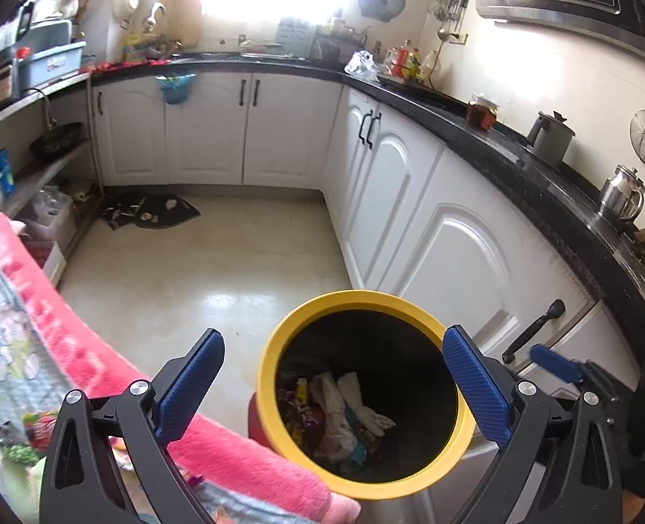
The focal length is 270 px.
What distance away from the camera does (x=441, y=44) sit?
3.455 feet

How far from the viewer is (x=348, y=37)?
1.18m

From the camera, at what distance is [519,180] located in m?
0.26

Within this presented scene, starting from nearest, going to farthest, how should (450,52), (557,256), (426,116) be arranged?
(557,256)
(426,116)
(450,52)

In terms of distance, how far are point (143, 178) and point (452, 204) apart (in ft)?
4.71

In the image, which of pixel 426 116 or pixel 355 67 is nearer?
pixel 426 116

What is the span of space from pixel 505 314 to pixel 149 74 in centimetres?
146.2

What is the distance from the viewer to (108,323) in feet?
2.33

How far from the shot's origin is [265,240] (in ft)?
3.96

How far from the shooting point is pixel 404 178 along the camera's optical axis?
60.8 cm

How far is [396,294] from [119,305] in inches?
37.28

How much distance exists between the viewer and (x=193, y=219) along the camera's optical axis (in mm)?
1207

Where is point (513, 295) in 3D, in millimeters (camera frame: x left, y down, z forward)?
(-266, 47, 304)

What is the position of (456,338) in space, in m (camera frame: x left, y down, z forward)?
(-0.055, 0.032, 0.098)

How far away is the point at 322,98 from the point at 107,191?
4.167 ft

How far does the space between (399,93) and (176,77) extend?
2.876 ft

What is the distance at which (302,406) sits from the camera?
0.39 metres

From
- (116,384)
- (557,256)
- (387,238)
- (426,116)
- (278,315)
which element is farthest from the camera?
(278,315)

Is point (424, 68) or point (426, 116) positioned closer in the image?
point (426, 116)

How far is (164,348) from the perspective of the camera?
726mm

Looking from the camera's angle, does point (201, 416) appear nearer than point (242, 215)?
Yes

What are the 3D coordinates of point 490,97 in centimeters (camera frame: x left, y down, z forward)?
(-73.5, -72.6, 84.6)

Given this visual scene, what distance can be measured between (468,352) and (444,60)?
166.0 centimetres
